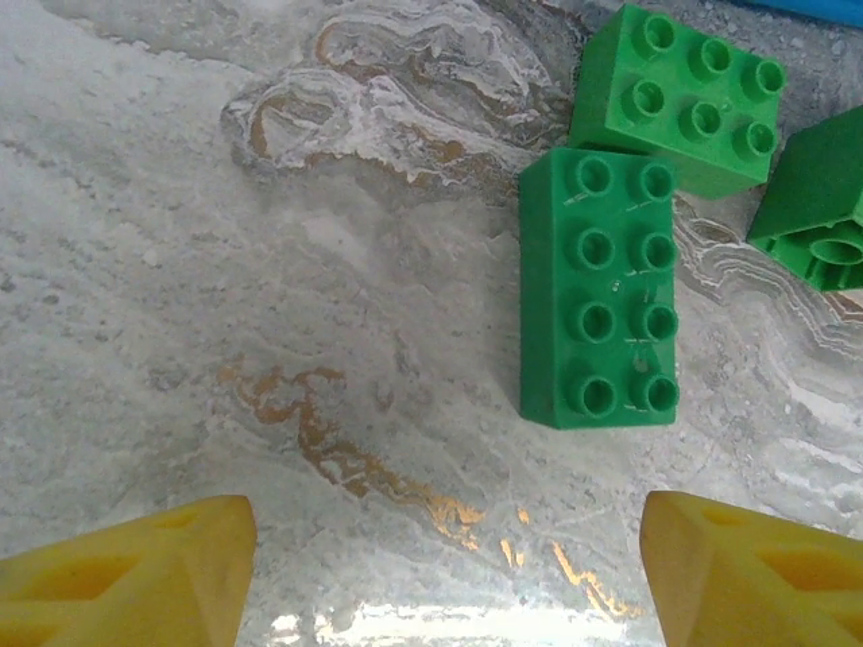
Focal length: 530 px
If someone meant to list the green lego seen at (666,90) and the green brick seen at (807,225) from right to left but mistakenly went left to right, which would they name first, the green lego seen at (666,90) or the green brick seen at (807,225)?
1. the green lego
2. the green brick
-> 1
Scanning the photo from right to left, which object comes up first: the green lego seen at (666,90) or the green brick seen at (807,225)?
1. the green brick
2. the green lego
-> 1
